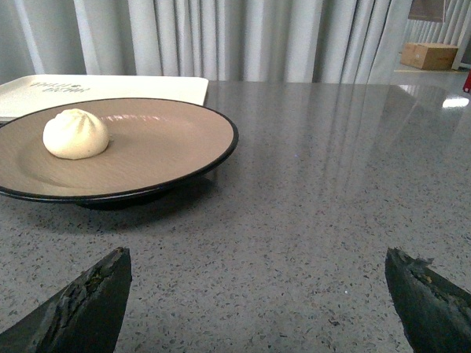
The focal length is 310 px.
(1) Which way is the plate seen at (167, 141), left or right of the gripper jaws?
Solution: left
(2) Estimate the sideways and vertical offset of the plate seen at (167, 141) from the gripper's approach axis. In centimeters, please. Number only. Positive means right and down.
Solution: (-7.1, 5.5)
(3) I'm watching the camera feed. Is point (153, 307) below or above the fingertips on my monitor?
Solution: below
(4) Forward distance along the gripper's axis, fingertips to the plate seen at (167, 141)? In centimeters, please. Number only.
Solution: 23.6
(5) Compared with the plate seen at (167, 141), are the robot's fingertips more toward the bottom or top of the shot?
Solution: bottom
